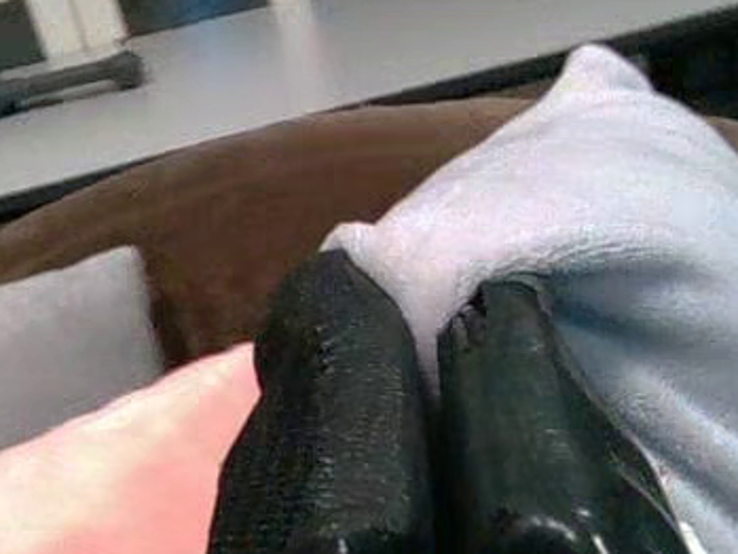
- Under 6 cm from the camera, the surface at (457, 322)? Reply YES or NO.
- NO
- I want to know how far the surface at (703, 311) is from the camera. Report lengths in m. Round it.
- 0.10 m
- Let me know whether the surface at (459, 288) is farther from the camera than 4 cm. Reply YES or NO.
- YES
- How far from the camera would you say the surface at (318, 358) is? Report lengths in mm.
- 72 mm
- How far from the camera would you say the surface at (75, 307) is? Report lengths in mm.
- 479 mm
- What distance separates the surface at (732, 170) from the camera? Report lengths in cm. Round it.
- 13 cm
